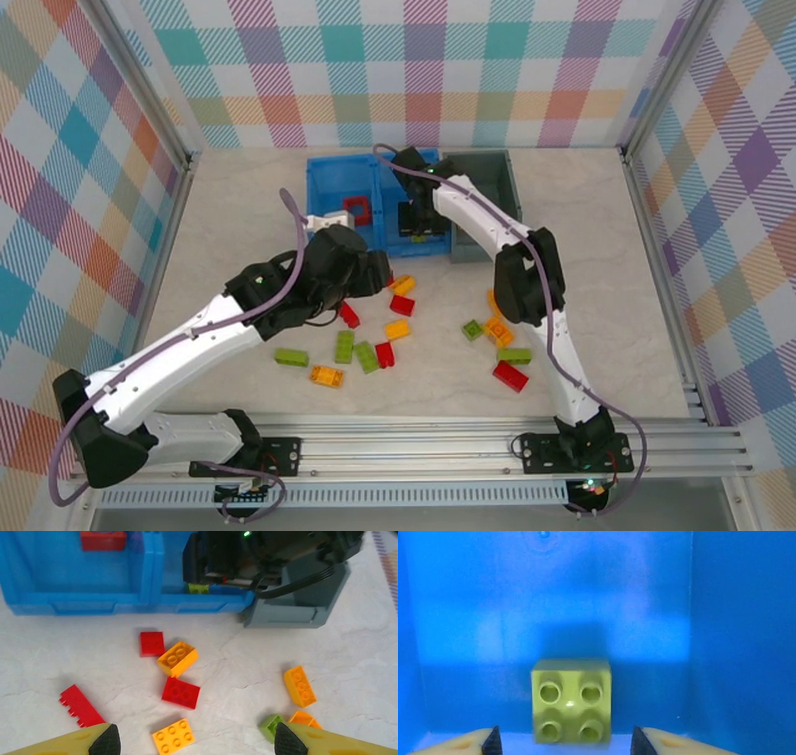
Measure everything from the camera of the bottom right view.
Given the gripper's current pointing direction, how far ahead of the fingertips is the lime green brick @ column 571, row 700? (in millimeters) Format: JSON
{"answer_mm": 26}
